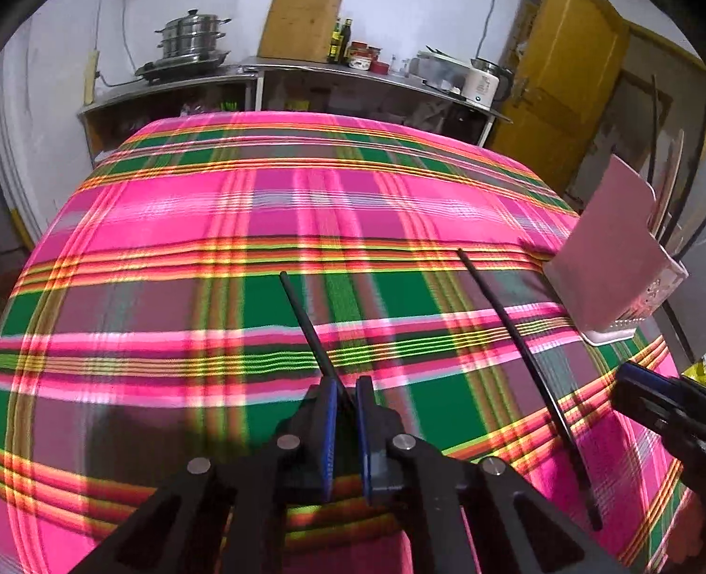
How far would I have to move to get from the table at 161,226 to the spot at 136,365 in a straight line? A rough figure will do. The segment joining the table at 161,226 and the spot at 136,365 has a length of 11 cm.
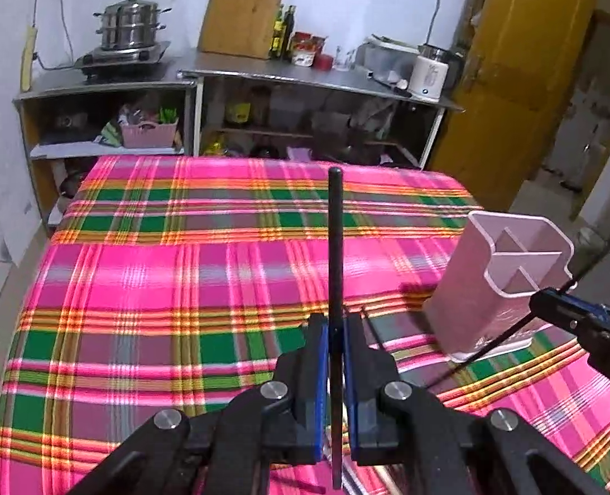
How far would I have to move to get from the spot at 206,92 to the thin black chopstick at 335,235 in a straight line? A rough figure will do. The segment joining the spot at 206,92 and the thin black chopstick at 335,235 has a length of 147 cm.
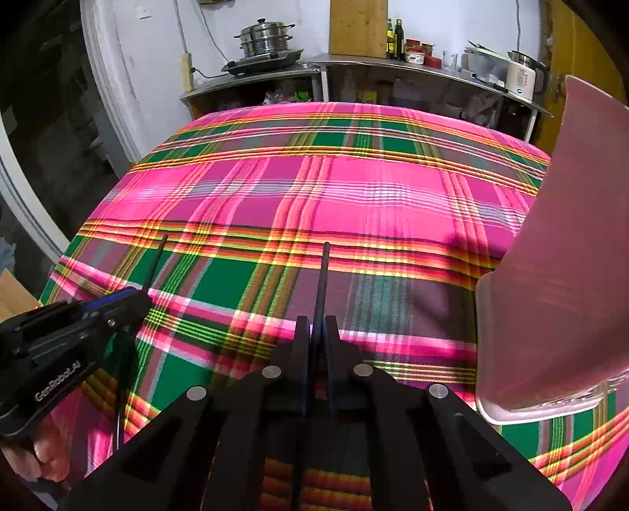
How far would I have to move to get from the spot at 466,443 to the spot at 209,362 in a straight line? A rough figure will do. The segment joining the spot at 466,443 and the spot at 209,362 has a length of 13 cm.
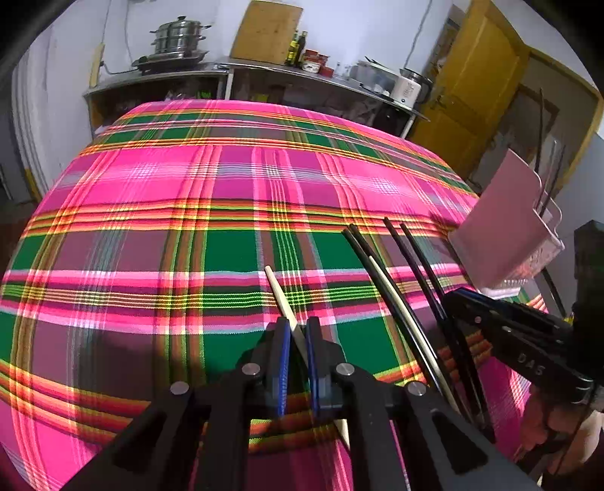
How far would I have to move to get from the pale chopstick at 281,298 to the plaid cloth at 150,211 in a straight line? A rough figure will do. The segment joining the pale chopstick at 281,298 and the plaid cloth at 150,211 has a length of 12 cm.
